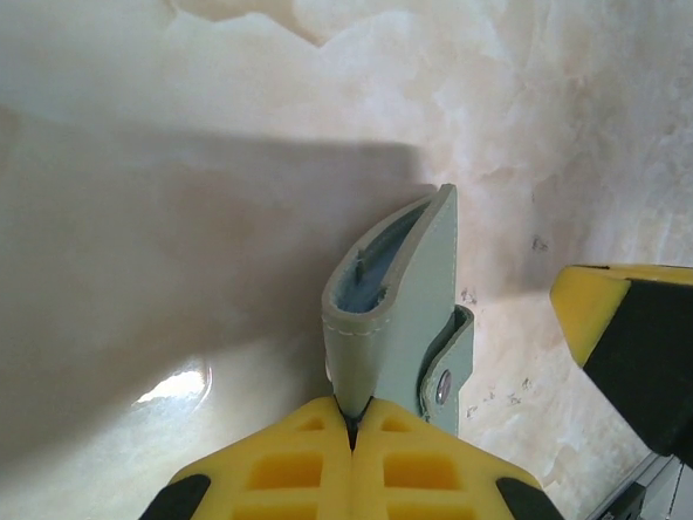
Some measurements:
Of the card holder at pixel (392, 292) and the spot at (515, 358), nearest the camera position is the card holder at pixel (392, 292).
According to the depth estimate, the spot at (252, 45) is 97 mm from the camera.
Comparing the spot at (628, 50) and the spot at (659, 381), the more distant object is the spot at (628, 50).
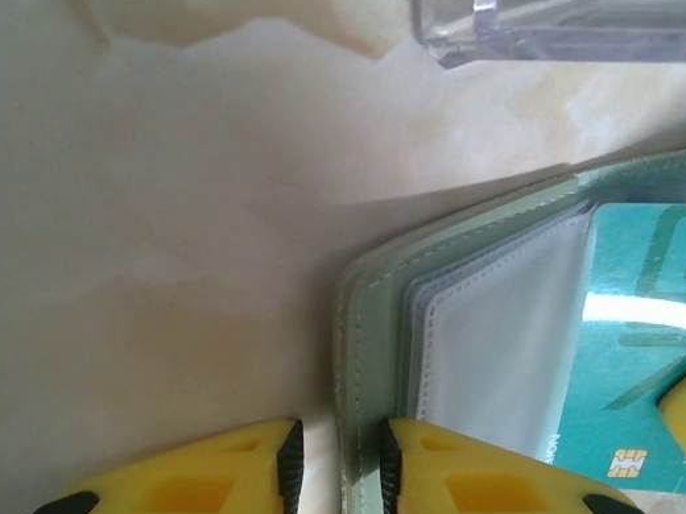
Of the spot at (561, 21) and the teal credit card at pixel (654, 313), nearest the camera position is the spot at (561, 21).
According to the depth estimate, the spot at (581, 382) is 123 mm from the camera.
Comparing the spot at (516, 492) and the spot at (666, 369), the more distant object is the spot at (666, 369).
